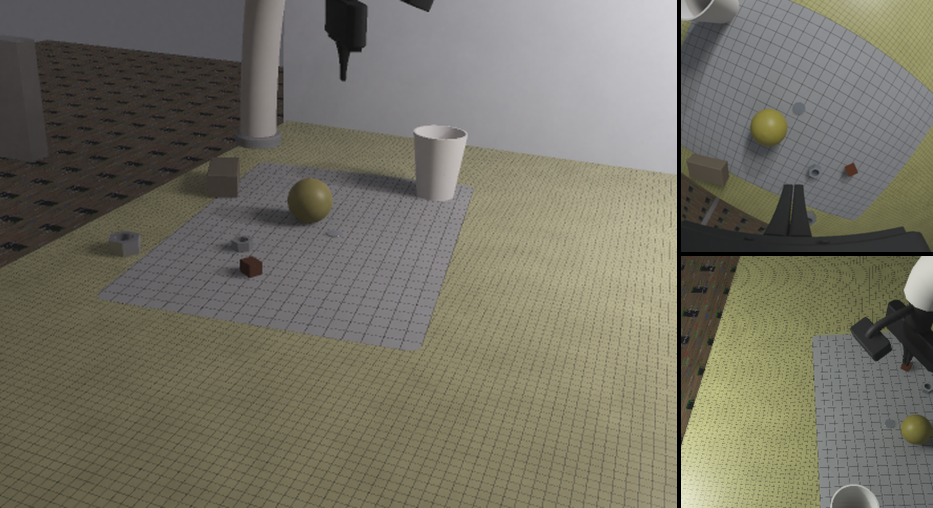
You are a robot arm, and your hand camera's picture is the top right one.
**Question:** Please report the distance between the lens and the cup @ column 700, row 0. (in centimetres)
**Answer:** 21.3 cm.

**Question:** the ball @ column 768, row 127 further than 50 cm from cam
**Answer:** No.

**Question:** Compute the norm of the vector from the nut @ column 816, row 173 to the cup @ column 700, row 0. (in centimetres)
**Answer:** 41.8 cm.

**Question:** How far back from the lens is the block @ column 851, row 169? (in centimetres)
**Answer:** 35.4 cm.

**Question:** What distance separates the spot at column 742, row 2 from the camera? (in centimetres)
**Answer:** 25.5 cm.

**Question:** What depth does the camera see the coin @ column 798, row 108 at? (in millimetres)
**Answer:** 325 mm.

